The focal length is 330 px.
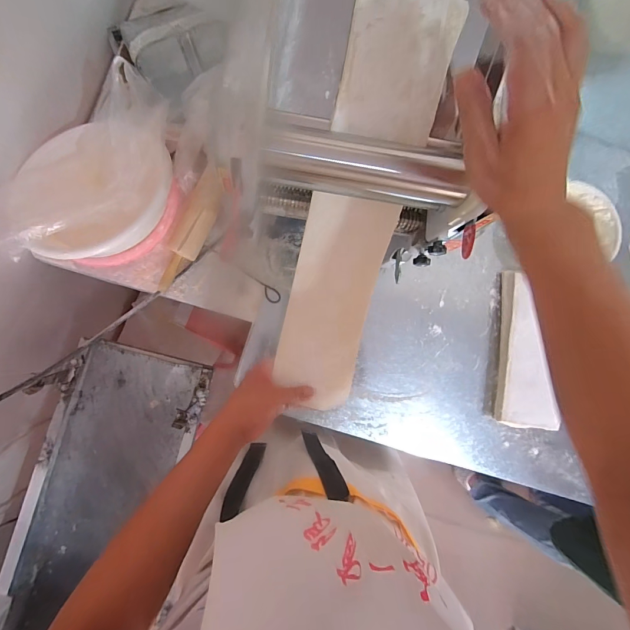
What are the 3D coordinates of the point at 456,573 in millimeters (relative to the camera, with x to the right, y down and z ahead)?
(696, 1289, 1808)

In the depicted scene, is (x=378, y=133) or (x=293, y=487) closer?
(x=378, y=133)

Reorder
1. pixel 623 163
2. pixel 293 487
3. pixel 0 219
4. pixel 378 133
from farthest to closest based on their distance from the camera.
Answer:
1. pixel 623 163
2. pixel 0 219
3. pixel 293 487
4. pixel 378 133

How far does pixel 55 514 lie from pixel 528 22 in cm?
122.9

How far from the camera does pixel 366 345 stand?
2.313ft

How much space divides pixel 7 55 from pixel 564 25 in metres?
0.745

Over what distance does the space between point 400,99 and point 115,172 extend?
46.6 centimetres

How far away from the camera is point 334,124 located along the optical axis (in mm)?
379

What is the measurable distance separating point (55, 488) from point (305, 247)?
36.16 inches

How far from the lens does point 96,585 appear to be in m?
0.331

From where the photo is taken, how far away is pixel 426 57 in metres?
0.352

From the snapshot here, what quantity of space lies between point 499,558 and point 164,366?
73.17 inches

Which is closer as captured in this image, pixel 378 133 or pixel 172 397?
pixel 378 133

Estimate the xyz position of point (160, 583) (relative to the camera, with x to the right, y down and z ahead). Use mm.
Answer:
(-170, 290, 363)

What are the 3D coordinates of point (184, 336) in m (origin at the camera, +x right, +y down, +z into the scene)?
(-0.457, 0.070, 1.122)

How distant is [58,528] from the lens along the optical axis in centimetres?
82.1

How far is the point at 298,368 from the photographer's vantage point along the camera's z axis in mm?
510

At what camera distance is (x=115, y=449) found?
88.0cm

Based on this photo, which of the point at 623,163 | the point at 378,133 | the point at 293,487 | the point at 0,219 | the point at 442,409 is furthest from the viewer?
the point at 623,163

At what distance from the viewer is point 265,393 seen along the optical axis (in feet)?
1.553

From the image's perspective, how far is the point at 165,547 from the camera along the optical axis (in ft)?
1.209

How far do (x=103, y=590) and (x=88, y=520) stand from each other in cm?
70.2
